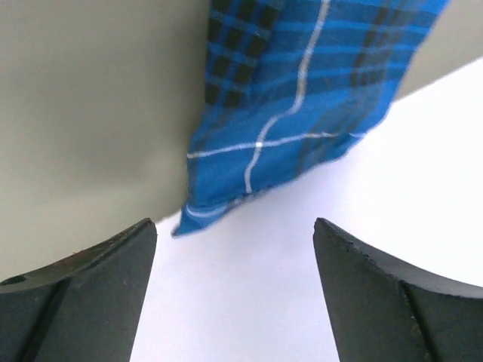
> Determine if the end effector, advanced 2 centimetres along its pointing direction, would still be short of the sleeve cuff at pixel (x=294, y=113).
Yes
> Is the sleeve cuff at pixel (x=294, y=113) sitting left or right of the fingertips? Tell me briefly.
right
